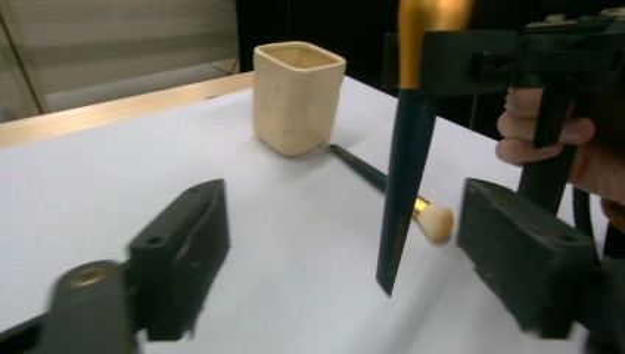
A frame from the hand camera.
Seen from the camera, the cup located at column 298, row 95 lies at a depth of 328 mm.
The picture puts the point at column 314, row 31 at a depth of 1224 mm.
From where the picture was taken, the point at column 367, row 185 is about 364 mm away.
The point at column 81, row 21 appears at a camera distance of 1220 mm.
